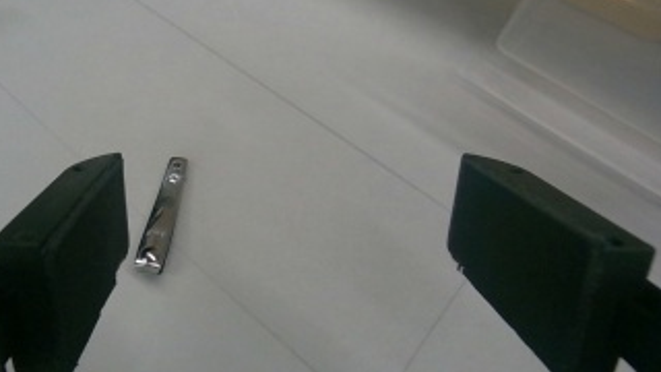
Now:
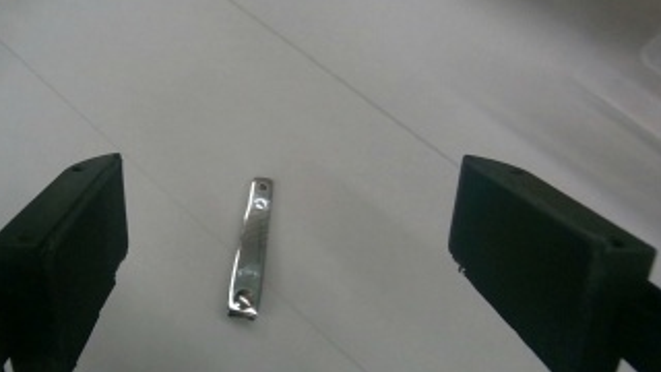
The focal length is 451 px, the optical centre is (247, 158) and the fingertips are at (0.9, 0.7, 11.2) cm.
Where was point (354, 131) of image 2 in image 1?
[263, 119]
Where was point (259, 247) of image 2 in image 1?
[170, 215]
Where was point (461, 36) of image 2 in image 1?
[361, 41]
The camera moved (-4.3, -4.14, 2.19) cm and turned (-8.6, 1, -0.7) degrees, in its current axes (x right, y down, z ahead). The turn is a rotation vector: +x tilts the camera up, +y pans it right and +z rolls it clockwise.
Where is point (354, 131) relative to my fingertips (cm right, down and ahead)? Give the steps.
Same point in image 1: (263, 119)
Lens distortion: small
With the camera's turn undone = (263, 119) rotated by (8.6, -1, 0.7) degrees = (256, 50)
Disparity in x = 256 − 354 = -98 px
Pixels from centre = 256 − 247 = 9 px
Depth = (focal length × move right − pixels from centre × move ahead) ÷ disparity = (451 × (-4.3) − 9 × 2.19) ÷ (-98) = (-1939.3 − 19.71) ÷ (-98) = -1959.01 ÷ (-98) = 20.0 cm
Right of the camera = (x − centre x) × depth ÷ focal length = (354 − 247) × 20.0 ÷ 451 = 4.7 cm
Down from the camera = (y − centre y) × depth ÷ focal length = (131 − 158) × 20.0 ÷ 451 = -1.2 cm
From the fingertips = (right, down, depth) − fingertips = (4.7, -1.2, 20.0) − (0.9, 0.7, 11.2) = (3.8, -1.9, 8.8) cm
Is that point where the fingertips would close? no
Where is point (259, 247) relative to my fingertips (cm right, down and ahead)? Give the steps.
Same point in image 1: (170, 215)
Lens distortion: small
With the camera's turn undone = (170, 215) rotated by (8.6, -1, 0.7) degrees = (162, 146)
Disparity in y = 146 − 247 = -101 px
Pixels from centre = 146 − 158 = -12 px
Depth = (focal length × move down − pixels from centre × move ahead) ÷ disparity = (451 × (-4.14) − (-12) × 2.19) ÷ (-101) = (-1867.14 − (-26.28)) ÷ (-101) = -1840.86 ÷ (-101) = 18.2 cm
Right of the camera = (x − centre x) × depth ÷ focal length = (259 − 247) × 18.2 ÷ 451 = 0.5 cm
Down from the camera = (y − centre y) × depth ÷ focal length = (247 − 158) × 18.2 ÷ 451 = 3.6 cm
From the fingertips = (right, down, depth) − fingertips = (0.5, 3.6, 18.2) − (0.9, 0.7, 11.2) = (-0.4, 2.9, 7.0) cm
Is that point where the fingertips would close? no
